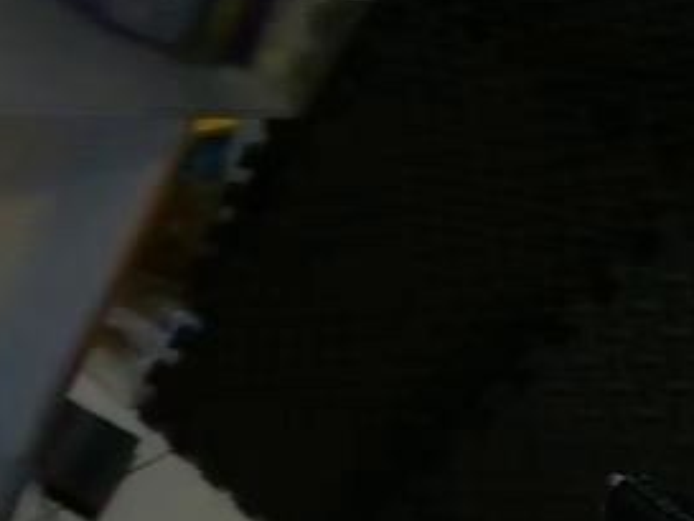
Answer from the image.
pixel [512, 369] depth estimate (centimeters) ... 96.4
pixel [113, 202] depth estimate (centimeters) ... 46.3
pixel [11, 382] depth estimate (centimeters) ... 50.1
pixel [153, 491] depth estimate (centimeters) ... 100.7
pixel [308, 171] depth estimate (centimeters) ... 107.6
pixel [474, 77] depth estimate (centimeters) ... 102.9
